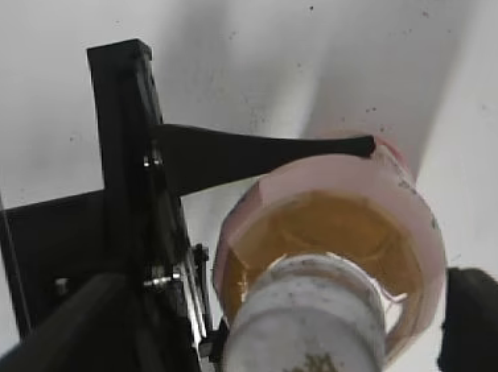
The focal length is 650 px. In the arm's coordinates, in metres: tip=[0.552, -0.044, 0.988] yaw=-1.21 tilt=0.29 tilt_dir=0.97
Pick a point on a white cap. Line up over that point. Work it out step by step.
White cap: pixel (301, 367)
Where the gripper would land: (289, 319)
Error right in the image ≈ 0.003 m
Error up in the image ≈ -0.007 m
Image right, in the arm's axes = (cos(yaw), sin(yaw)) = (cos(-1.21), sin(-1.21)) = (0.353, -0.936)
Image up, in the arm's axes = (-sin(yaw), cos(yaw)) = (0.936, 0.353)
Move = error right × image right + error up × image up = 0.003 × (0.353, -0.936) + (-0.007) × (0.936, 0.353) = (-0.005, -0.005) m
New position = tip + move = (0.552, -0.044) + (-0.005, -0.005) = (0.547, -0.049) m
Length of the move = √((-0.005)² + (-0.005)²) = 0.007 m
Lined up to begin with (within 0.02 m)? 0.007 < 0.02, so yes
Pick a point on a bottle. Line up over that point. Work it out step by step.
Bottle: pixel (328, 273)
Where the gripper would land: (289, 319)
Error right in the image ≈ 0.006 m
Error up in the image ≈ 0.007 m
Image right, in the arm's axes = (cos(yaw), sin(yaw)) = (cos(-1.21), sin(-1.21)) = (0.353, -0.936)
Image up, in the arm's axes = (-sin(yaw), cos(yaw)) = (0.936, 0.353)
Move = error right × image right + error up × image up = 0.006 × (0.353, -0.936) + 0.007 × (0.936, 0.353) = (0.009, -0.003) m
New position = tip + move = (0.552, -0.044) + (0.009, -0.003) = (0.561, -0.047) m
Length of the move = √(0.009² + (-0.003)²) = 0.009 m
Lined up to begin with (within 0.02 m)? 0.009 < 0.02, so yes
